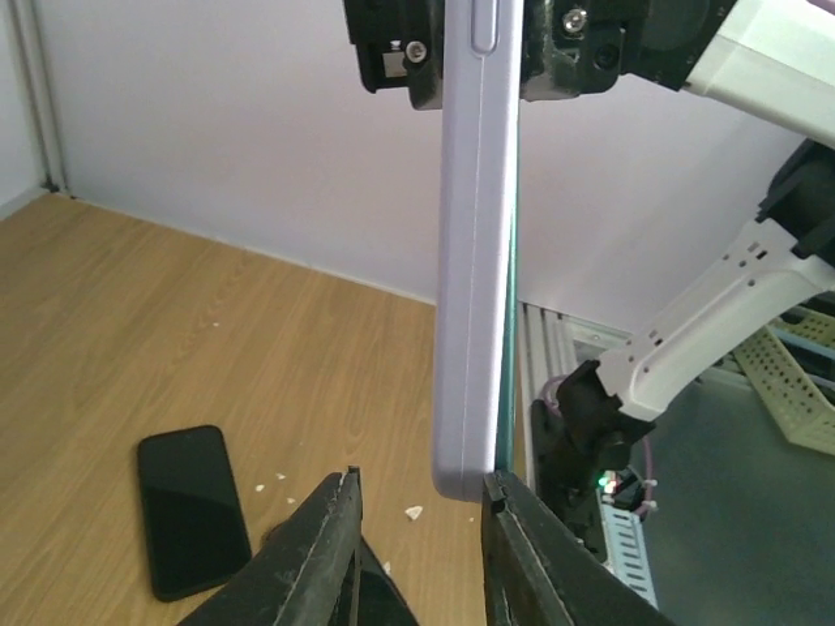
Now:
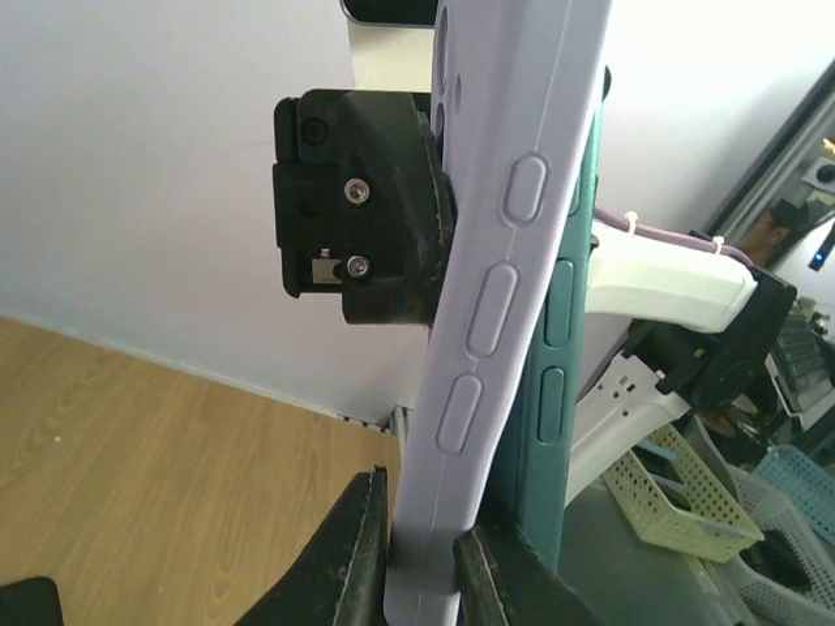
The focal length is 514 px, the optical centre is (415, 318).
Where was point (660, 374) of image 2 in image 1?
[799, 235]
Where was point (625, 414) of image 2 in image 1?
[751, 283]
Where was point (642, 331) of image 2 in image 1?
[784, 189]
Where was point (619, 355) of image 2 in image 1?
[751, 221]
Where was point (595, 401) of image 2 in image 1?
[718, 272]
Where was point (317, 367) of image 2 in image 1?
[436, 264]
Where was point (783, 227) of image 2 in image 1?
out of view
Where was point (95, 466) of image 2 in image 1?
[246, 346]
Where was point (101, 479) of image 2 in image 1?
[250, 357]
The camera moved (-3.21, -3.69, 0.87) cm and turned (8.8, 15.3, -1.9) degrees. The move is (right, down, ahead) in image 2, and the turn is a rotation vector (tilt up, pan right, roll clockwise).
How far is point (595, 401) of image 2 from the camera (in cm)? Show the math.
Same point in image 1: (718, 272)
Lens distortion: small
With the camera's turn undone = (718, 272) rotated by (-8.8, -15.3, 1.9) degrees = (555, 359)
Shift in y = 359 - 401 = -42 px
Pixels from centre = 359 - 318 = 41 px
Depth = (focal length * move down - pixels from centre * move ahead) / shift = (514 * (-3.69) - 41 * 0.87) / (-42) = (-1896.66 - 35.67) / (-42) = -1932.33 / (-42) = 46.0 cm
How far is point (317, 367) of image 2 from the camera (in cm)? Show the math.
Same point in image 1: (436, 264)
Lens distortion: small
With the camera's turn undone = (436, 264) rotated by (-8.8, -15.3, 1.9) degrees = (297, 342)
Shift in y = 342 - 367 = -25 px
Pixels from centre = 342 - 318 = 24 px
Depth = (focal length * move down - pixels from centre * move ahead) / shift = (514 * (-3.69) - 24 * 0.87) / (-25) = (-1896.66 - 20.88) / (-25) = -1917.54 / (-25) = 76.7 cm
